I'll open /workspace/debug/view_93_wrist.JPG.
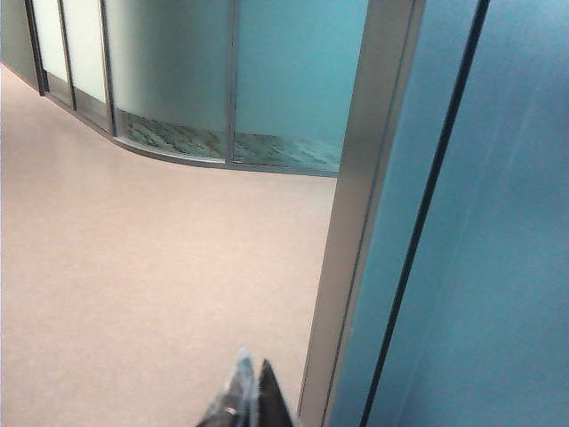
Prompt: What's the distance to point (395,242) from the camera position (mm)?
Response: About 221mm from the camera.

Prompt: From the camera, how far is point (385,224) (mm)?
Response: I'd estimate 216mm.

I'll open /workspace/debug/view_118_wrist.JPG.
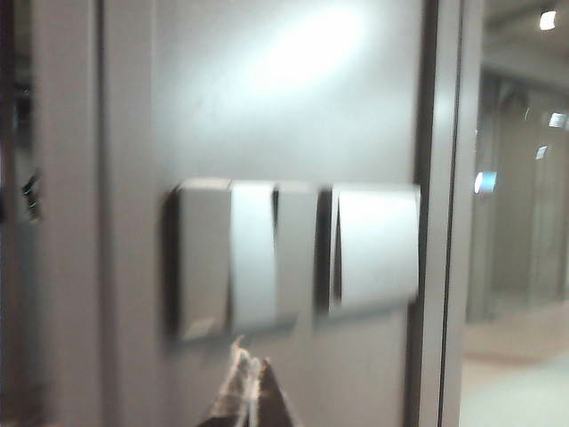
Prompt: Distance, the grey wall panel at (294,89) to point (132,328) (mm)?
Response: About 171mm apart.

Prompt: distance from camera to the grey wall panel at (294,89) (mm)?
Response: About 260mm from the camera.

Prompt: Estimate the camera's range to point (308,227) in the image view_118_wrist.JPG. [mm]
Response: Maybe 269mm.

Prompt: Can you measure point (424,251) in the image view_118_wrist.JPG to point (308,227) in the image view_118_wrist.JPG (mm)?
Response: It's about 121mm.

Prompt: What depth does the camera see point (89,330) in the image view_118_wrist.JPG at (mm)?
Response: Depth: 199mm.

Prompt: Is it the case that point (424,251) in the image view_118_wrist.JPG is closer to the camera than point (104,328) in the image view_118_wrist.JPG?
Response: No.

